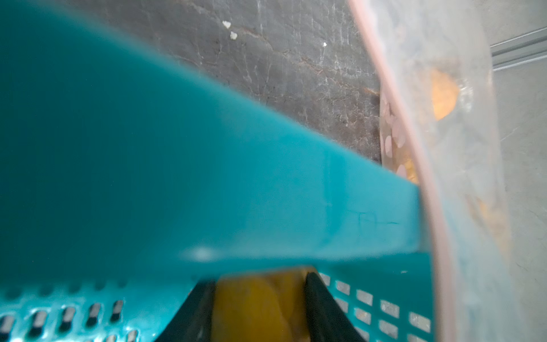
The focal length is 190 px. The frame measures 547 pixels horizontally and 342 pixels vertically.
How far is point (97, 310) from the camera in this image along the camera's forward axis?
89mm

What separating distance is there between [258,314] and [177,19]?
14.4 cm

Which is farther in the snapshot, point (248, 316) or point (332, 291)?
point (332, 291)

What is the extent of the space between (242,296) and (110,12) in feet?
0.441

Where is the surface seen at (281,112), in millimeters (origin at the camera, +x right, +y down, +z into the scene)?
(14, -44, 153)

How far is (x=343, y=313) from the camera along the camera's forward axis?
6.6 cm

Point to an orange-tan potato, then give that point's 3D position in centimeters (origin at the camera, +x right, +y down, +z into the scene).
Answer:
[254, 307], at (-0.4, 5.1, 7.6)

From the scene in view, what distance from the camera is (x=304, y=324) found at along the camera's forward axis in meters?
0.081

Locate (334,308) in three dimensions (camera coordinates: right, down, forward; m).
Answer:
(0.025, 0.046, 0.068)

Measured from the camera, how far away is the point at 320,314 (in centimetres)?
7.0

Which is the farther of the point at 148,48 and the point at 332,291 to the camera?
the point at 332,291

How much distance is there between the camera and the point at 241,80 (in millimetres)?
132

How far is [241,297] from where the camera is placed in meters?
0.078

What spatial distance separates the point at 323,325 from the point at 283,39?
0.565 feet

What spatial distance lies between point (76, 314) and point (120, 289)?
17 mm

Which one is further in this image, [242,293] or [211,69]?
[211,69]

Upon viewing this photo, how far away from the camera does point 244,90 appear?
5.24 inches

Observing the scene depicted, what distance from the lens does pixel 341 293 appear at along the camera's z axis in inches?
5.14
